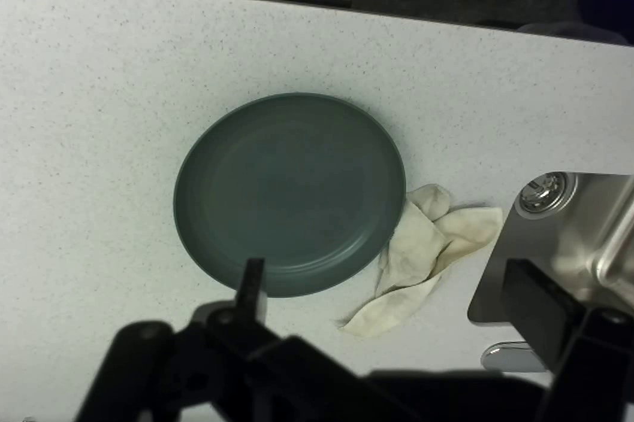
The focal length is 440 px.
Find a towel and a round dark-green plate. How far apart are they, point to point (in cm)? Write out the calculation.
Towel: pixel (437, 237), depth ≈ 51.0 cm
Round dark-green plate: pixel (288, 198), depth ≈ 50.0 cm
Offset across the image ≈ 17.9 cm
Depth offset = 51.0 − 50.0 = 1.0 cm
Total distance = √(offset across the image² + depth offset²) = √(17.9² + 1.0²) = 17.9 cm
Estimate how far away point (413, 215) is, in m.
0.503
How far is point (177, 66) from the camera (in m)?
0.412
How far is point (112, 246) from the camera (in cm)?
50.2
